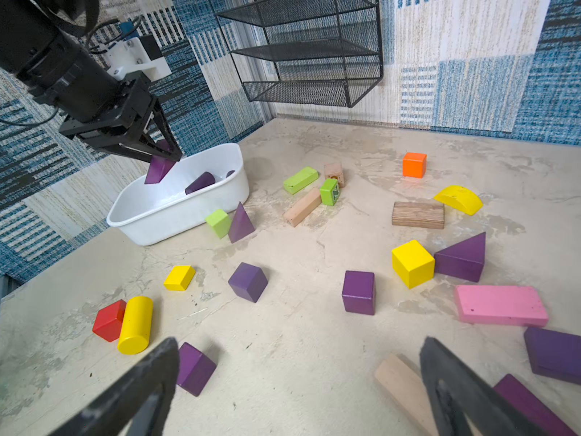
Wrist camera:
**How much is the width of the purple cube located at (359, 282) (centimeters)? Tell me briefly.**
It measures about 3 cm.

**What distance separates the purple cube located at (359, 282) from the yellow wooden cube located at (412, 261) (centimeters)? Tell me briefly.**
About 6 cm apart.

